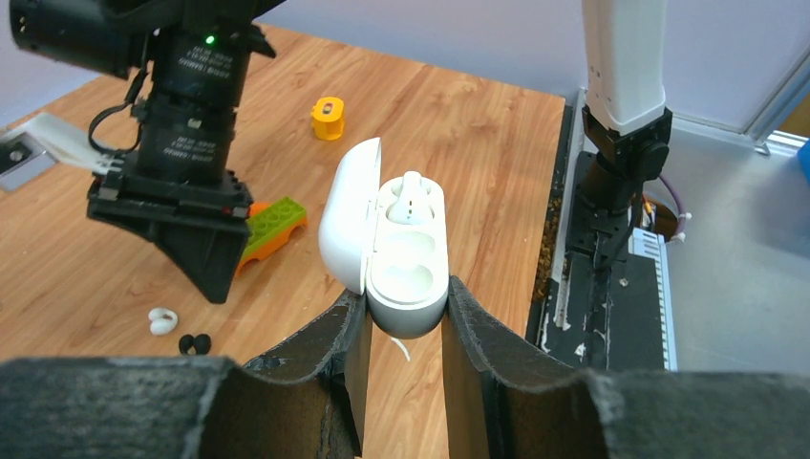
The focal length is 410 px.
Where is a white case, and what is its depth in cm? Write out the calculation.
Position in the image: (383, 255)
Endpoints: (375, 138), (389, 335)
Size in the image = sqrt((389 - 375)**2 + (335 - 138)**2) = 197 px
Real size ~ 6.3 cm
Distance from the camera = focal length * real size / size in the image = 410 * 6.3 / 197 = 13.1 cm
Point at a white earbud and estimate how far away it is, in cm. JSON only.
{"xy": [409, 212], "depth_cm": 13.5}
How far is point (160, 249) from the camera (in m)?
0.295
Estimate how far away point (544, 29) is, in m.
0.699
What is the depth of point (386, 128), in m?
0.615
